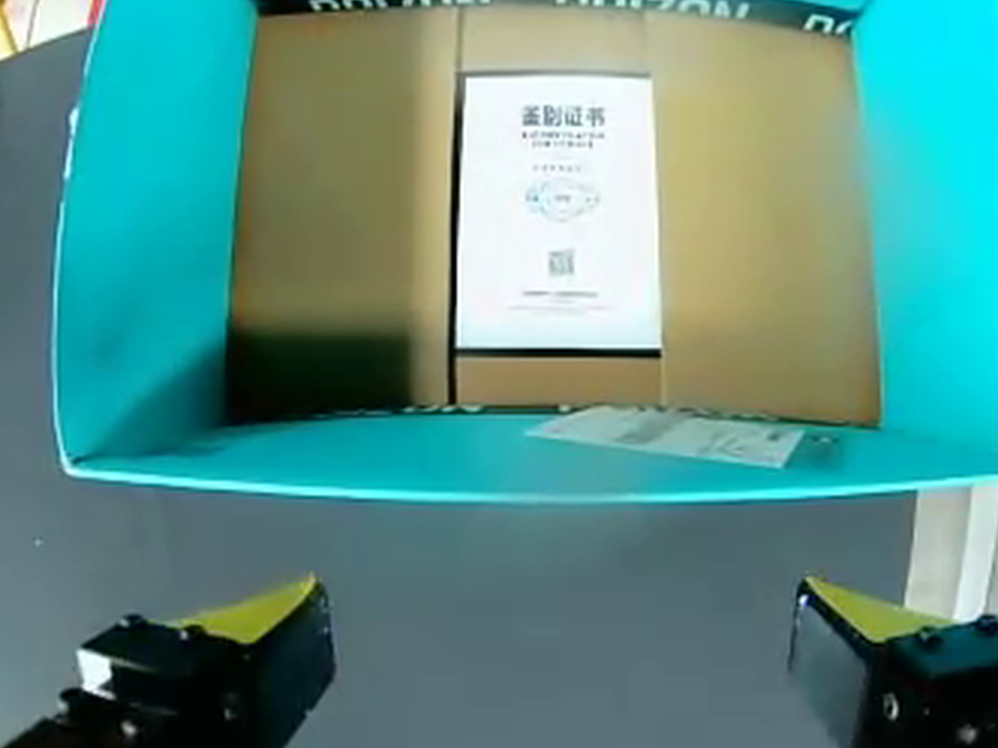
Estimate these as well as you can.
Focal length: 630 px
Q1. To pick up the paper card seen at column 557, row 271, how wide is it across? [centimetres]
A1. 11.1 cm

Q2. the depth at the paper card seen at column 557, row 271? [centimetres]
A2. 34.6 cm

